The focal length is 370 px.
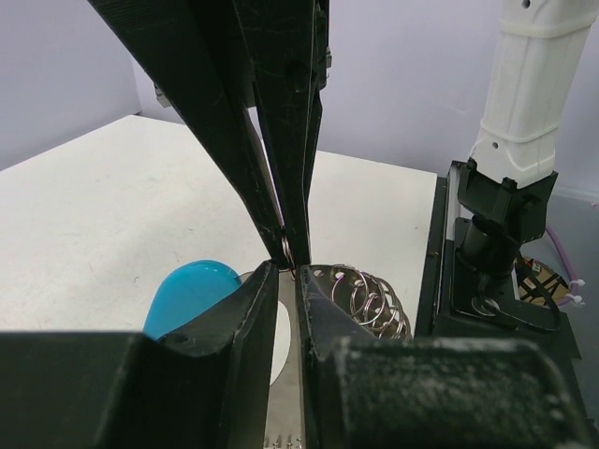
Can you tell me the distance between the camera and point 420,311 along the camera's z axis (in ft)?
1.358

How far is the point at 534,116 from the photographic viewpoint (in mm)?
319

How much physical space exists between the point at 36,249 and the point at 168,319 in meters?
0.401

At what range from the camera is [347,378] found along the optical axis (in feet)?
0.103

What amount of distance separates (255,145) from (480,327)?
364 millimetres

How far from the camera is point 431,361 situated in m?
0.032

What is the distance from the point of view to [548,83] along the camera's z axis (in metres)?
0.302

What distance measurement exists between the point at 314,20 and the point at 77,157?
2.315 ft

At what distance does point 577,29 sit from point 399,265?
0.952 ft

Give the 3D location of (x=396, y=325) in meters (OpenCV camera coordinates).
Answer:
(0.043, 0.042, 0.161)

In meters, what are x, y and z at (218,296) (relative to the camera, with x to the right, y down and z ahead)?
(-0.035, 0.030, 0.161)

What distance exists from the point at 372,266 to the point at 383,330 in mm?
316

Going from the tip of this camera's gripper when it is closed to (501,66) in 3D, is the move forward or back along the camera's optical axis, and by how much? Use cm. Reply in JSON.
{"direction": "forward", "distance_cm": 16.6}

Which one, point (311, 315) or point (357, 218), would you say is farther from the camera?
point (357, 218)

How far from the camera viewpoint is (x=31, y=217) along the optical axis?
1.701 ft

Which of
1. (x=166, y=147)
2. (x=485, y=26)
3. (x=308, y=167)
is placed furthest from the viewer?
(x=166, y=147)

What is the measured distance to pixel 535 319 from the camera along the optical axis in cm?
40.0

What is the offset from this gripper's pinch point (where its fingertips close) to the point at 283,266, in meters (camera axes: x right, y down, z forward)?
(-0.001, -0.002, 0.005)

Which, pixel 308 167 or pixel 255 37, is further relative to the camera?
pixel 308 167

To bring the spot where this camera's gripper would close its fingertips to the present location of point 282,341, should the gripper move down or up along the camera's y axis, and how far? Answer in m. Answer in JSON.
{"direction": "down", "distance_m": 0.096}

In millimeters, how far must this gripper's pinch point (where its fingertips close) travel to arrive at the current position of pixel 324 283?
18

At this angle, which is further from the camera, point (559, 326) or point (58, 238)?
point (58, 238)

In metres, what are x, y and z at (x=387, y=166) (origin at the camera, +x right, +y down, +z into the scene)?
(0.171, -0.117, 0.696)

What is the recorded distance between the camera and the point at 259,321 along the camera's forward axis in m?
0.097

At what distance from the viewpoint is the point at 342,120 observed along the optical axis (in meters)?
0.743

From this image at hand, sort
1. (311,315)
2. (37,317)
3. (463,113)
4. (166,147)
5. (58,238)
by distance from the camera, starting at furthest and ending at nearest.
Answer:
(166,147), (463,113), (58,238), (37,317), (311,315)

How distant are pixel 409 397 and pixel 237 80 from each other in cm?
10.9
